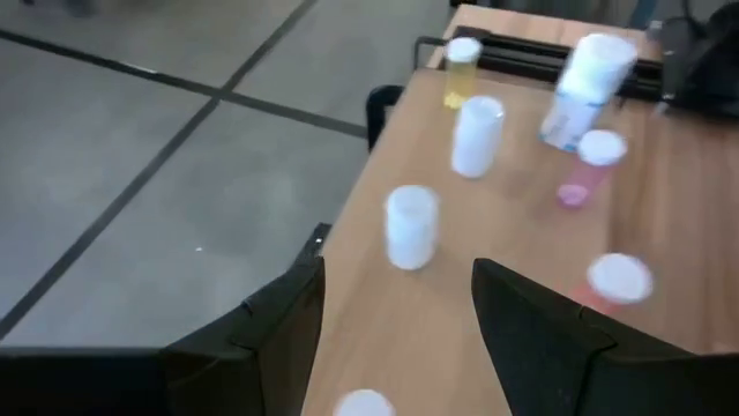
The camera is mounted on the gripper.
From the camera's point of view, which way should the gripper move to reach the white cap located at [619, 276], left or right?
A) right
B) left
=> A
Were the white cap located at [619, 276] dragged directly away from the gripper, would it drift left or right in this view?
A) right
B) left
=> A
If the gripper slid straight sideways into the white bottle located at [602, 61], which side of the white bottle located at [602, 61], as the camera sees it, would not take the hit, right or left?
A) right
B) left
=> A
